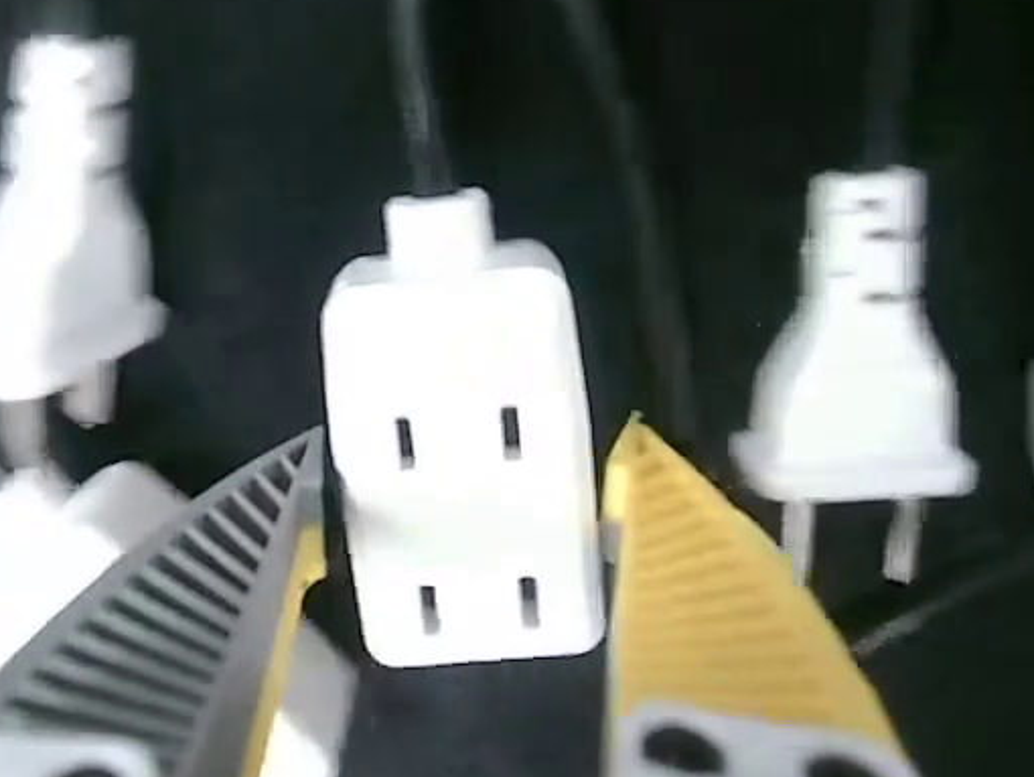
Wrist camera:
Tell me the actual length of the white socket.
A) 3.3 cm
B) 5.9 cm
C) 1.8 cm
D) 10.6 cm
B
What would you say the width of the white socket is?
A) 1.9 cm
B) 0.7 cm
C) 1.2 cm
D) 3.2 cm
D
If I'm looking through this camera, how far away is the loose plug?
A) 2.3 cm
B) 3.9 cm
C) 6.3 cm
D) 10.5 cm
D
